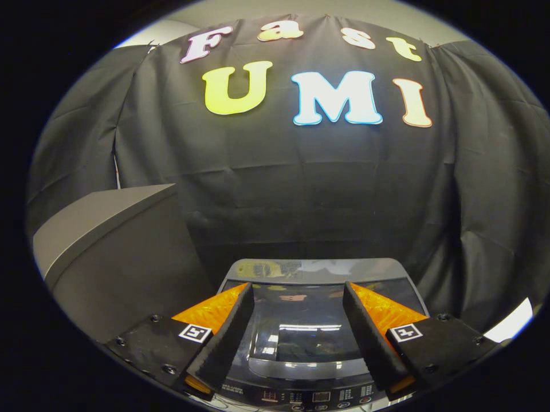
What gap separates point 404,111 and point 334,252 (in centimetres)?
80.0

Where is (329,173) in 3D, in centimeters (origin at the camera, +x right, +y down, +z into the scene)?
(20.8, -15.0, 70.1)

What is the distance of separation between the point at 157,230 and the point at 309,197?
0.61 meters

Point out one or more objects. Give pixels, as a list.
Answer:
- washing machine (309,274)

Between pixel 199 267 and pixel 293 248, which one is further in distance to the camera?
pixel 293 248

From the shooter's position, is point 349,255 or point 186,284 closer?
point 186,284

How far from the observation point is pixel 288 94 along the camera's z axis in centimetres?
63.2

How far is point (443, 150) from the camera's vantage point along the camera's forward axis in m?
0.54

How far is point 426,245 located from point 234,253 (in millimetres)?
986

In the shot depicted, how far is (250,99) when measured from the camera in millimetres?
666

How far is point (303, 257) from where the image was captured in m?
0.85

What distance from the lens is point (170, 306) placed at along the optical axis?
0.21 metres

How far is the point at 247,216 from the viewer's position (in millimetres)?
825

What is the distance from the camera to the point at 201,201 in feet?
2.68

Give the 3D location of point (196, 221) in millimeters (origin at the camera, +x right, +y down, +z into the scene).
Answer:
(-378, 82, 844)

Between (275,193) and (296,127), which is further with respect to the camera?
(275,193)

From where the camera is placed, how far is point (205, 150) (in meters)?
0.74

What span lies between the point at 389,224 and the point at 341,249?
0.850ft
